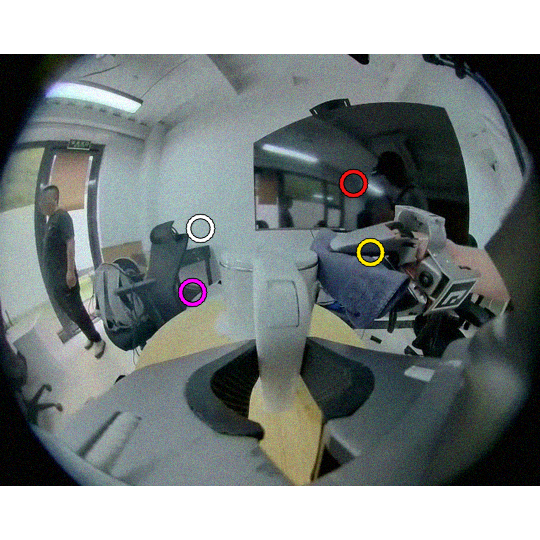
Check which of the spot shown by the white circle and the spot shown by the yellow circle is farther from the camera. spot shown by the white circle
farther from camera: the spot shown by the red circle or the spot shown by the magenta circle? spot shown by the magenta circle
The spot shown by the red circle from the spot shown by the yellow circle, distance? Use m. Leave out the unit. 0.584
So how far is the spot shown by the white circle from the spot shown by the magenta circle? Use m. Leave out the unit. 0.719
